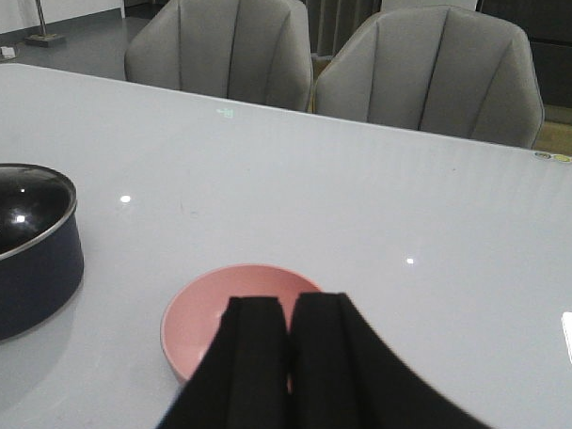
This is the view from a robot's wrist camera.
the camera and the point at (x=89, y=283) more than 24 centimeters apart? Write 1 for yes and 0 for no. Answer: 1
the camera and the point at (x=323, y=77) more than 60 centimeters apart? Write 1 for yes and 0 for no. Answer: 1
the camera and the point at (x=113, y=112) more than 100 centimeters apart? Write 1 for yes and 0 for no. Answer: 0
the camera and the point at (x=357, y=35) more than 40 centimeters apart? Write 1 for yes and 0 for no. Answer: 1
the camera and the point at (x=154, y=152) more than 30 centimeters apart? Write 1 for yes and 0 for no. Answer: 1
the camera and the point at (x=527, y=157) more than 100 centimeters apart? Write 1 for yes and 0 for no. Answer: 0
